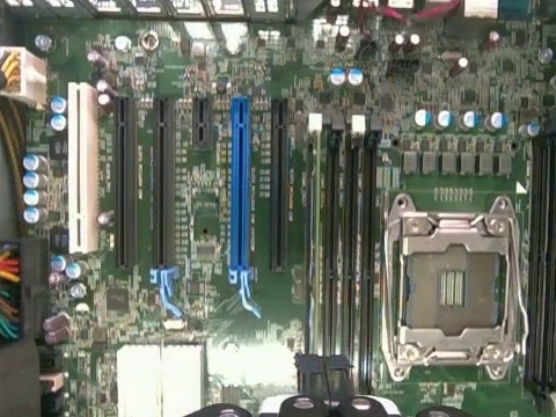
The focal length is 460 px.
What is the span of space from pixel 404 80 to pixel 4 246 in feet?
0.727

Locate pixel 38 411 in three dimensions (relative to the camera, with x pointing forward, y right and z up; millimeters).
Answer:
(226, -118, -101)

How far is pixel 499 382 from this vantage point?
0.246 m

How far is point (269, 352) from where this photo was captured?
249mm

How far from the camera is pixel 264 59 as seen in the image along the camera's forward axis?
0.816 ft

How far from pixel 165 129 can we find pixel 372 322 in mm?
151

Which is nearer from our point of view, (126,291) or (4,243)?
(4,243)

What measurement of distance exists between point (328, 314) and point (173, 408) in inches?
3.81

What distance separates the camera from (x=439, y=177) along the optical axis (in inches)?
9.70

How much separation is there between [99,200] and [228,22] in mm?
118

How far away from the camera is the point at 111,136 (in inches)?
9.85

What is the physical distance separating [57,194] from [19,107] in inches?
1.88

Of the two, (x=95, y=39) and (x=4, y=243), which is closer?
(x=4, y=243)

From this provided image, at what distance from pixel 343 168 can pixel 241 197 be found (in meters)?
0.057

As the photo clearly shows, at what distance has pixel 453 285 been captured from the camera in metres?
0.244

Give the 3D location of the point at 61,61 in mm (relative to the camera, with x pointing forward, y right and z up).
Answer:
(251, -115, 78)

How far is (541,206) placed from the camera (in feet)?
0.793

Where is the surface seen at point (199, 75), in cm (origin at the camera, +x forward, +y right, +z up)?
(24.9, -4.2, 7.1)

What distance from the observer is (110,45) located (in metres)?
0.250

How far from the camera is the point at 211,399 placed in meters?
0.250
